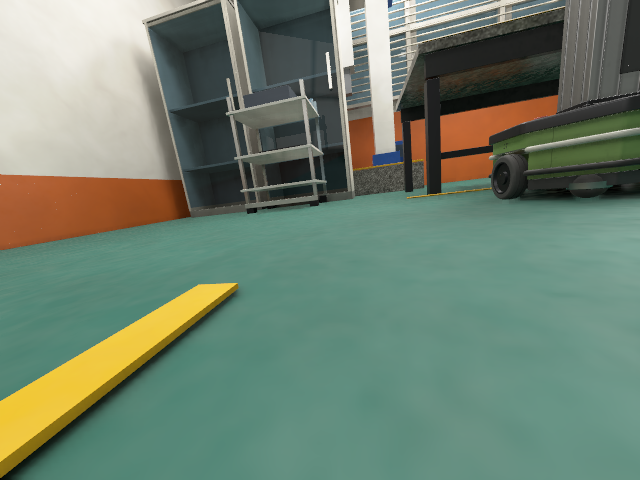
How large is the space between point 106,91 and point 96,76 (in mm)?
122

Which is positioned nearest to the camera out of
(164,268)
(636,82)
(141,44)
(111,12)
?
(164,268)

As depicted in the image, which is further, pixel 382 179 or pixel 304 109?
pixel 382 179

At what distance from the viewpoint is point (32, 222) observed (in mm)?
1685

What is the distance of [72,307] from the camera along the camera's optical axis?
325 millimetres

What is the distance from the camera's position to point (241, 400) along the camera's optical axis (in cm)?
13.7

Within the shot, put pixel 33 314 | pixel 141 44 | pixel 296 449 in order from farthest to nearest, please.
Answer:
pixel 141 44 → pixel 33 314 → pixel 296 449

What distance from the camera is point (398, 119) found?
3842mm

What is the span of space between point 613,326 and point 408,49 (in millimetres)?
4566

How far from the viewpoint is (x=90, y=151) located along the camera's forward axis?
6.817 ft

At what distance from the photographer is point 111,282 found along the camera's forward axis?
42.6cm

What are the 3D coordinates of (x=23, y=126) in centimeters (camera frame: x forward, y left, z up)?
(167.9, 216.7, 82.9)

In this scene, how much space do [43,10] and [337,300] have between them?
333.7 centimetres

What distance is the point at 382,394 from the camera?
5.10 inches

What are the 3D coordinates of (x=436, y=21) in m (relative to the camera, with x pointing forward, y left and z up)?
(3.328, -1.688, 3.165)

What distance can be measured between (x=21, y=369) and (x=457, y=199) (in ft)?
4.27

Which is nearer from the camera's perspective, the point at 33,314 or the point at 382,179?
the point at 33,314

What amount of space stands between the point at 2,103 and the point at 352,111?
3.84m

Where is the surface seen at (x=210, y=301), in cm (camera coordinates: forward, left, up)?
(25.5, 12.2, -6.8)

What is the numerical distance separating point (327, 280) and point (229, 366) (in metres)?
0.16

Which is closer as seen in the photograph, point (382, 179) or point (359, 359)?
point (359, 359)

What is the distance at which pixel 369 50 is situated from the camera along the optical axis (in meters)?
2.94

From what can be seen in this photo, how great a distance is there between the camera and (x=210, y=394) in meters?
0.14
